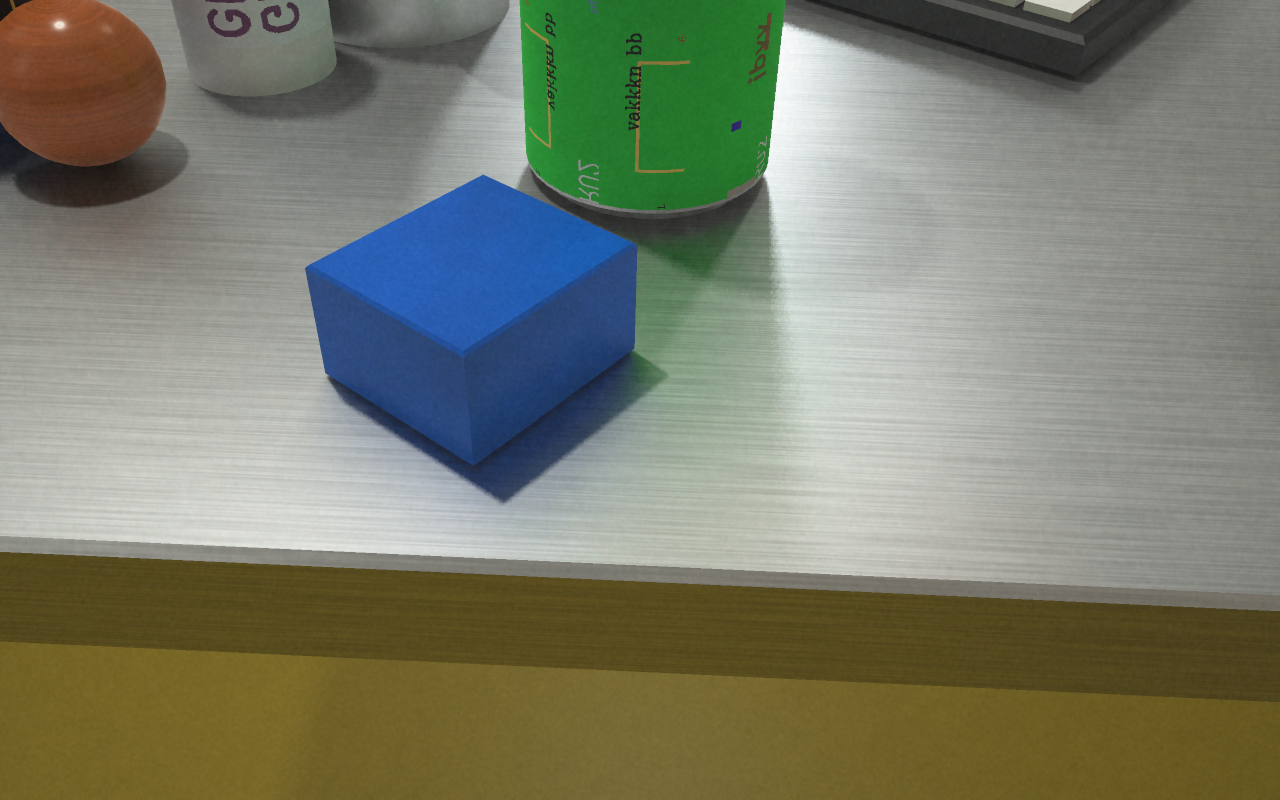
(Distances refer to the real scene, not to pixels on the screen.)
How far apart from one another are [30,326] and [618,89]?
0.142 metres

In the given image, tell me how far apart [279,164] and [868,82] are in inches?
7.10

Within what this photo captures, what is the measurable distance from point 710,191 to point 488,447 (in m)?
0.102

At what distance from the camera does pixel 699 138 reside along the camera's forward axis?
0.909ft

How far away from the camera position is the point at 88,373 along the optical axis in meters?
0.240

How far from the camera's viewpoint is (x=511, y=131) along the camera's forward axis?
0.329 meters

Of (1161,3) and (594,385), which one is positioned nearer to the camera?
(594,385)

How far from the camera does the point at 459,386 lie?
209 mm

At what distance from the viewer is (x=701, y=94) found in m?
0.270

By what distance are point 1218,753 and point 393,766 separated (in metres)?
0.814

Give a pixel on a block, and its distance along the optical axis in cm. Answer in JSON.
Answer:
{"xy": [475, 313], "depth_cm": 21.3}

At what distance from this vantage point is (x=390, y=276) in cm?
22.1

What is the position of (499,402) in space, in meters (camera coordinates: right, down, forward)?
(-0.027, 0.000, 0.218)

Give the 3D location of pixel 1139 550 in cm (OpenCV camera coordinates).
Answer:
(9.1, 2.7, 20.9)

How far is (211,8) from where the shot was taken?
1.066 ft

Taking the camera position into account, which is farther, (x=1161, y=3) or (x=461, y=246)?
(x=1161, y=3)

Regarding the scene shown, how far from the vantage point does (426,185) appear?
0.997 ft
